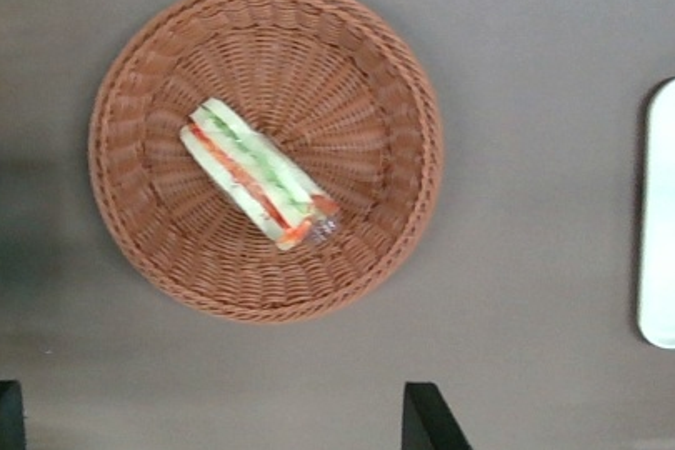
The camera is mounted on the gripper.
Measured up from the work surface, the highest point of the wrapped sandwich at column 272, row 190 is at 5 inches.
